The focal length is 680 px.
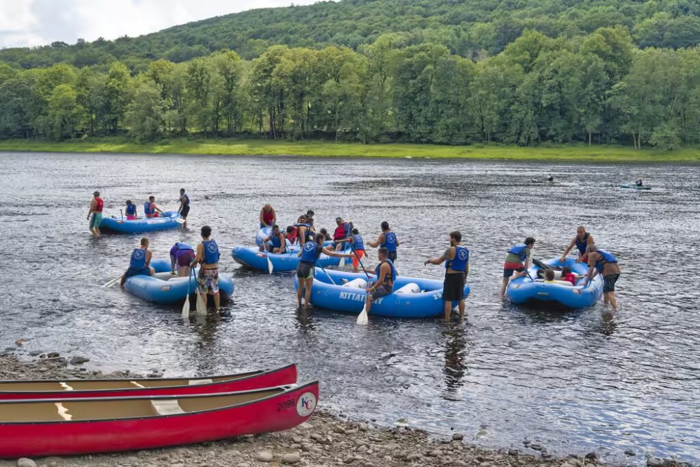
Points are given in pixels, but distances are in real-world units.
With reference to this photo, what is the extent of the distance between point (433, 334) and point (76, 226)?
2312 cm

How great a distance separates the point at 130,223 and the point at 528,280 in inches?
763

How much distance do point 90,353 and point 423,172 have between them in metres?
59.1

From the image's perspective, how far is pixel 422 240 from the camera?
98.4 feet

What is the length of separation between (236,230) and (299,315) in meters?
15.6

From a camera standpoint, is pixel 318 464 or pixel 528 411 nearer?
pixel 318 464

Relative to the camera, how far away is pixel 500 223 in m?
35.7

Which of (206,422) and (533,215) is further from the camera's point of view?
(533,215)

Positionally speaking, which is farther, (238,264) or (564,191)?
(564,191)

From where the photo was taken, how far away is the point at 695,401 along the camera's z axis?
40.2ft

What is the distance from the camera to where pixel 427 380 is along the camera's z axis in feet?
43.2

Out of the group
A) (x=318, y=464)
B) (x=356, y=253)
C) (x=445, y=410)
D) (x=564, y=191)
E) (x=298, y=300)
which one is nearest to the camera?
(x=318, y=464)

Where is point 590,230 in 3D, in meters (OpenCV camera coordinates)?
(12.18, -0.14, 34.22)

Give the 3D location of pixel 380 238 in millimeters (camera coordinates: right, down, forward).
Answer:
(893, 141, 19875)

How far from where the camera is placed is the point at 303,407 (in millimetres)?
9914

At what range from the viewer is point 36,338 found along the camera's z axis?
1529 centimetres

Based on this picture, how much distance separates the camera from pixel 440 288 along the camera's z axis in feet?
59.4

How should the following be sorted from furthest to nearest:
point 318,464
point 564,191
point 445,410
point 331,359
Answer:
point 564,191
point 331,359
point 445,410
point 318,464

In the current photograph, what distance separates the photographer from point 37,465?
8562 mm

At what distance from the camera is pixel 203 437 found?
9469 millimetres

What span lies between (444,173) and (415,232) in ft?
128

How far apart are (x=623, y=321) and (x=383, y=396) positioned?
8.19 meters

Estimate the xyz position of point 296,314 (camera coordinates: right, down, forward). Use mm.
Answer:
(-1399, 2103, 17641)
